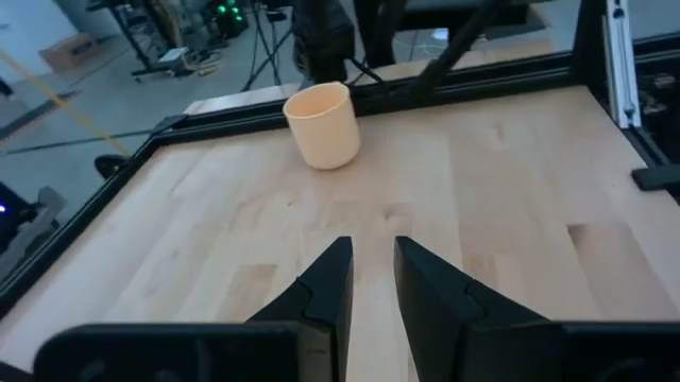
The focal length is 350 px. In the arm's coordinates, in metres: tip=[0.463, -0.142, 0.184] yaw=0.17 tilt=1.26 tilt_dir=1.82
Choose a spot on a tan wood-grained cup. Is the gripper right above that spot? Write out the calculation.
Tan wood-grained cup: at (334, 120)
Where the gripper would land: below the picture
Gap right in the picture: about -0.045 m
Gap up in the picture: about 0.309 m
Picture right, in the arm's axes = (cos(yaw), sin(yaw)) = (cos(0.17), sin(0.17)) = (0.986, 0.169)
Picture up, in the arm's axes = (-sin(yaw), cos(yaw)) = (-0.169, 0.986)
Move = gap right * picture right + gap up * picture up = -0.045 * (0.986, 0.169) + 0.309 * (-0.169, 0.986) = (-0.097, 0.297) m
New position = tip + move = (0.463, -0.142) + (-0.097, 0.297) = (0.366, 0.155) m
Length of the move = sqrt((-0.097)^2 + 0.297^2) = 0.312 m
Lined up (within 0.02 m)? 0.312 >= 0.02, so no
